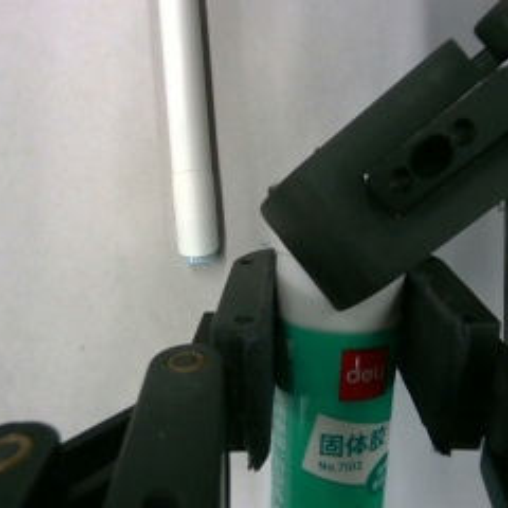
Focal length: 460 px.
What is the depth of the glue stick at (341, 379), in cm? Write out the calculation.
True size ≈ 2.0 cm
Endpoints: (287, 378), (393, 381)
Size in pixels = sqrt((393 - 287)^2 + (381 - 378)^2) = 106 px
Distance from the camera = focal length * true size / size in pixels = 460 * 2.0 / 106 = 8.7 cm
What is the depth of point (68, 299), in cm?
14.5
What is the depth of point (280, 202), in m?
0.074
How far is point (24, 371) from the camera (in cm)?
14.2
